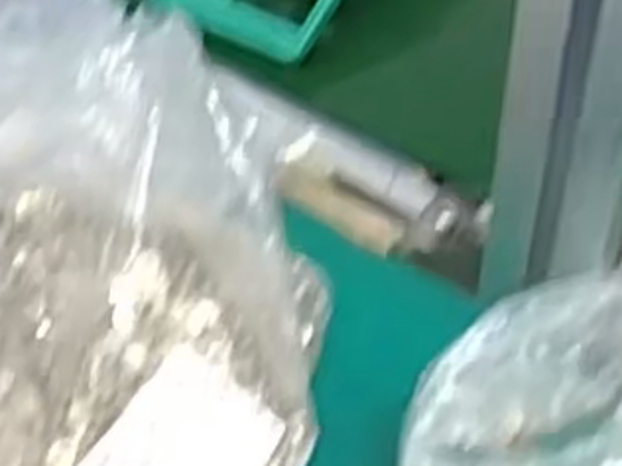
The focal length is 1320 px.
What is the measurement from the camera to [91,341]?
409 millimetres

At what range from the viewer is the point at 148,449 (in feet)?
1.244

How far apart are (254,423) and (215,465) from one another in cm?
1.7

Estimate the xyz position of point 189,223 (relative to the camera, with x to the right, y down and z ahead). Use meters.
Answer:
(-0.037, -0.003, 0.405)

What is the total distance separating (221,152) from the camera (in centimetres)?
38.3

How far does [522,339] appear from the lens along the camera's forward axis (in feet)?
1.421

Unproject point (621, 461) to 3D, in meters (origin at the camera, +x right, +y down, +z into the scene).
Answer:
(0.095, 0.070, 0.421)

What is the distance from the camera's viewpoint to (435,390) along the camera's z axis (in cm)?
42.1

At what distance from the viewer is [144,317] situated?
16.15 inches

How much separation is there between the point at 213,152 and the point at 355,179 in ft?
0.481

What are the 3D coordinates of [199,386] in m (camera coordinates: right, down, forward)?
(-0.033, 0.045, 0.392)

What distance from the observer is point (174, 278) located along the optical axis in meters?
0.413

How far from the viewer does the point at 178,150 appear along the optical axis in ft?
1.291

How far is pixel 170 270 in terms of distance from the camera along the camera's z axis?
41.5 centimetres
